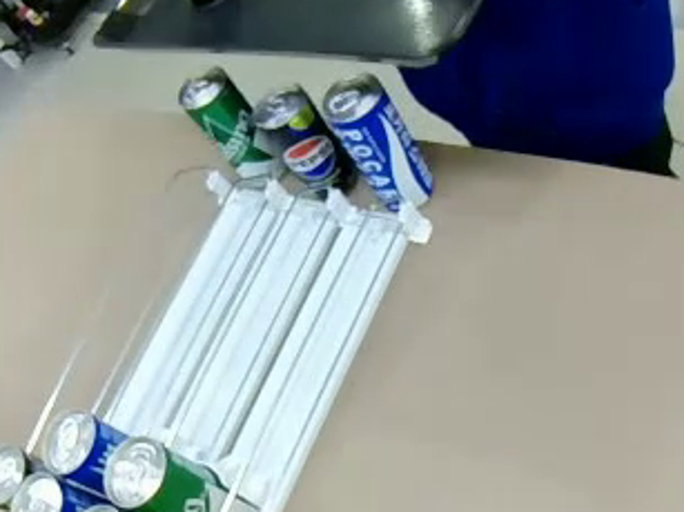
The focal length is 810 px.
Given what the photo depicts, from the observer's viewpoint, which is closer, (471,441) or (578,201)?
(471,441)

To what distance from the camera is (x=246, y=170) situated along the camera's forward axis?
2.620 ft

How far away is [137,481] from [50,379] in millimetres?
344

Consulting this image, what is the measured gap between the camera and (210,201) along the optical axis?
33.16 inches

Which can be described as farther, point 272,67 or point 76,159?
point 272,67

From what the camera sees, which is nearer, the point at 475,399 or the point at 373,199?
the point at 475,399

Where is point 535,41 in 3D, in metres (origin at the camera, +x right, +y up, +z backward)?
(0.188, 0.215, -0.771)

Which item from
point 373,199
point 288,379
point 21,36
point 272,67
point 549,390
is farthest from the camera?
point 21,36

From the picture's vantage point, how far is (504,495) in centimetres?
55.3

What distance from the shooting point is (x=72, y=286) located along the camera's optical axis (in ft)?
2.869

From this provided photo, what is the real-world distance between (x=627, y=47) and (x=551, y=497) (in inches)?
18.90

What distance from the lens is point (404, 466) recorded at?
59.8 cm

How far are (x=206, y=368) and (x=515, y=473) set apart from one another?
302mm

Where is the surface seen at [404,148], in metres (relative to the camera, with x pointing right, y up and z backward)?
(0.052, 0.091, -0.678)

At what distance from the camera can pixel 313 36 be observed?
0.581 metres

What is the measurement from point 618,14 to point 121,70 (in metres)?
2.167

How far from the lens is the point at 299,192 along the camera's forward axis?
30.56 inches

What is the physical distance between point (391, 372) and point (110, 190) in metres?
0.458

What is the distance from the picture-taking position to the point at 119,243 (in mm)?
873

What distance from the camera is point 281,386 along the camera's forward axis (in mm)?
675

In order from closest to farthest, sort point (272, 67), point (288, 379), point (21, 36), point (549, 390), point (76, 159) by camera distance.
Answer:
point (549, 390) < point (288, 379) < point (76, 159) < point (272, 67) < point (21, 36)

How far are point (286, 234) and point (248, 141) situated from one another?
0.097 metres

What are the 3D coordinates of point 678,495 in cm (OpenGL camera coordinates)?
(22.8, -15.9, -50.1)
